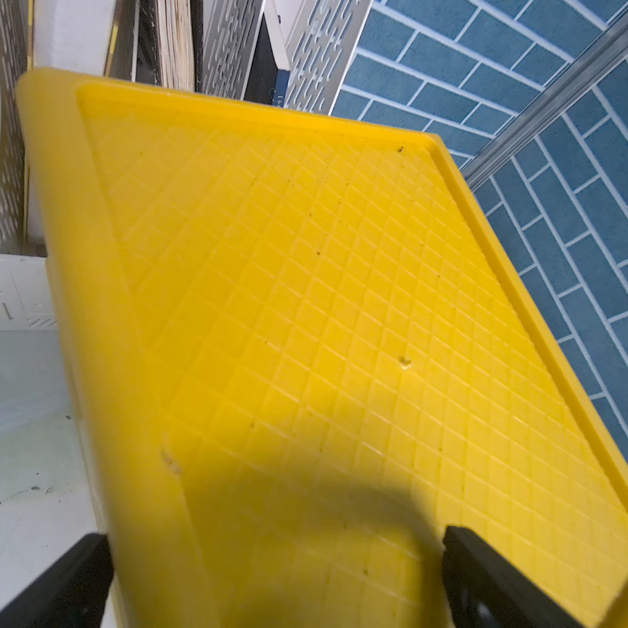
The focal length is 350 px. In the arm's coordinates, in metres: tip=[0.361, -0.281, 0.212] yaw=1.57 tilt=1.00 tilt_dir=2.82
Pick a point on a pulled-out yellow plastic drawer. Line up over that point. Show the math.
Pulled-out yellow plastic drawer: at (326, 389)
Spot straight below the gripper: (274, 535)
Error right in the picture: about 0.007 m
Error up in the picture: about 0.034 m
Picture right, in the arm's axes = (cos(yaw), sin(yaw)) = (cos(1.57), sin(1.57)) = (0.001, 1.000)
Picture up, in the arm's axes = (-sin(yaw), cos(yaw)) = (-1.000, 0.001)
Move = error right * picture right + error up * picture up = 0.007 * (0.001, 1.000) + 0.034 * (-1.000, 0.001) = (-0.034, 0.007) m
Goal = tip + move = (0.361, -0.281) + (-0.034, 0.007) = (0.327, -0.274) m
Distance to move = sqrt((-0.034)^2 + 0.007^2) = 0.035 m
Lined up before the move (within 0.02 m)? 0.035 >= 0.02, so no
